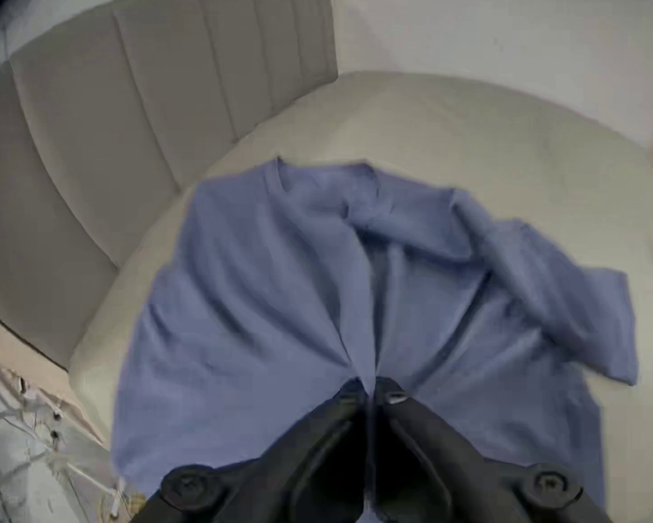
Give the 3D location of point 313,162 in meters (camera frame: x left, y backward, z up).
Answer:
(0.021, -0.339, 0.136)

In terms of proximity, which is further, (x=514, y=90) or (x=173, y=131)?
(x=514, y=90)

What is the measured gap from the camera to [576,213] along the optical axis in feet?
0.684

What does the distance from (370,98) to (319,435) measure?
0.634m

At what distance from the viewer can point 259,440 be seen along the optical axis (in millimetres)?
134

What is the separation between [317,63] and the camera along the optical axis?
2.092 ft

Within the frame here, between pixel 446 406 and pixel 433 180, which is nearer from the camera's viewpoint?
pixel 446 406

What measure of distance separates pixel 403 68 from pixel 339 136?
2.253ft

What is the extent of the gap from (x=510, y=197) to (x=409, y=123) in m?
0.238

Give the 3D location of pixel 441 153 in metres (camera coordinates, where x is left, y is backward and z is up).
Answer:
(-0.156, -0.314, 0.155)

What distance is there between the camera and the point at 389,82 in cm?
63.7

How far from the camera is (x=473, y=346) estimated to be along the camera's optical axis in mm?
144

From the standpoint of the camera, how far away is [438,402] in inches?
5.11

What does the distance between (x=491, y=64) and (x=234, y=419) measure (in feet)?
3.691

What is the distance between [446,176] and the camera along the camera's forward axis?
27.6 cm

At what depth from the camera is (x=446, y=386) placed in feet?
0.441

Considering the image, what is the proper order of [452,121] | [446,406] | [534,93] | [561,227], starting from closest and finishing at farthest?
[446,406], [561,227], [452,121], [534,93]

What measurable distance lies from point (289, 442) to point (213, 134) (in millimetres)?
475

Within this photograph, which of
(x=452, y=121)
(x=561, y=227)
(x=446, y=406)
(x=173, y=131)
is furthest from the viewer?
(x=452, y=121)

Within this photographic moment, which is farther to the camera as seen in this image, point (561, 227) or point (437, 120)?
point (437, 120)

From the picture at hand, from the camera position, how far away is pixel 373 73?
767 millimetres

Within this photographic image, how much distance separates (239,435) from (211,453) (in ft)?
0.095

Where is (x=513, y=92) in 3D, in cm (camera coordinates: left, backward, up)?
(-60.1, -58.8, 60.2)
